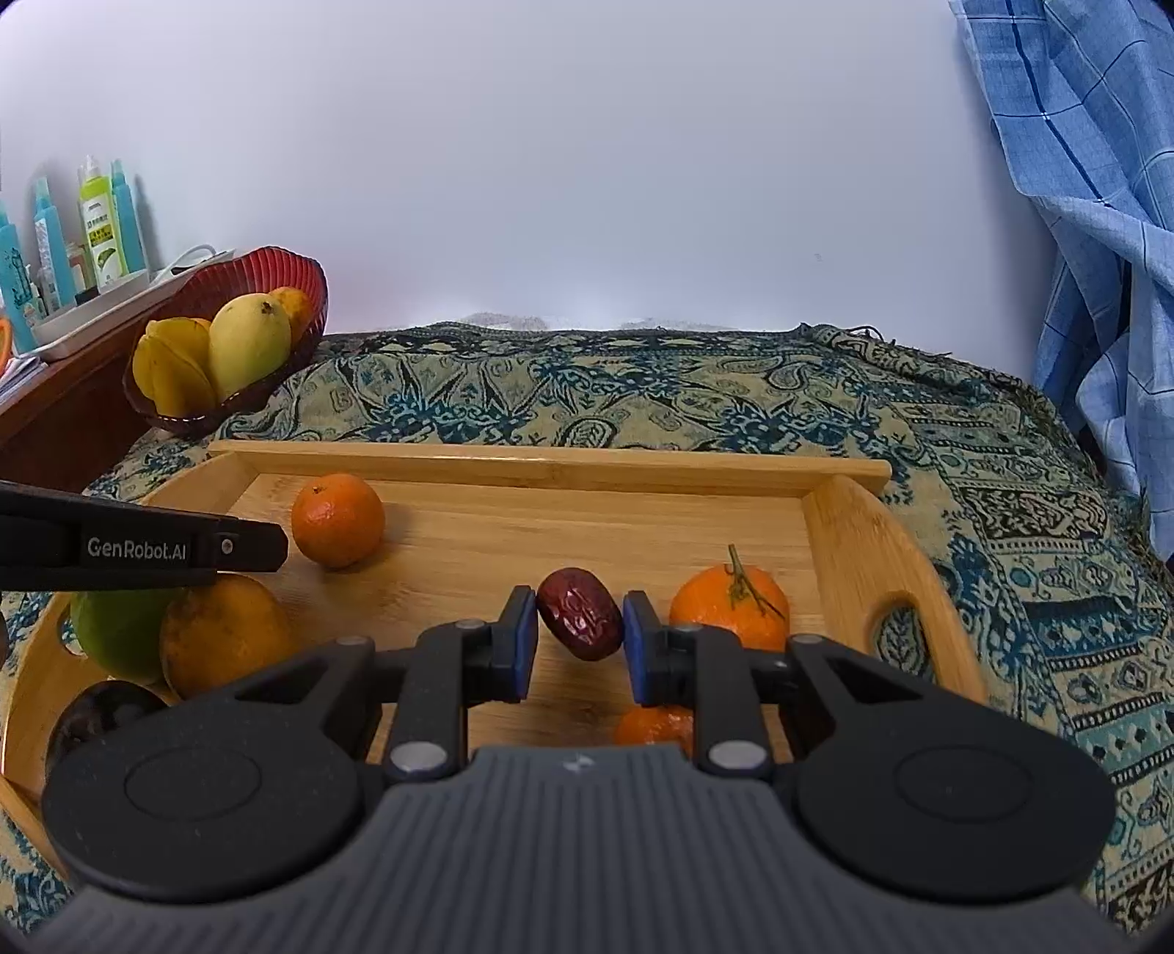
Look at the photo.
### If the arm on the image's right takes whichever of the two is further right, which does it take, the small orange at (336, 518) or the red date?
the red date

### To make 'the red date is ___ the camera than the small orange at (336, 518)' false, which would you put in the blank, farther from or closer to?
farther from

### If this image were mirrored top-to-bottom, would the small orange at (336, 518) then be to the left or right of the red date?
left

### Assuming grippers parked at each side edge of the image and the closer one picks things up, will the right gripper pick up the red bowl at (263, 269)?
no

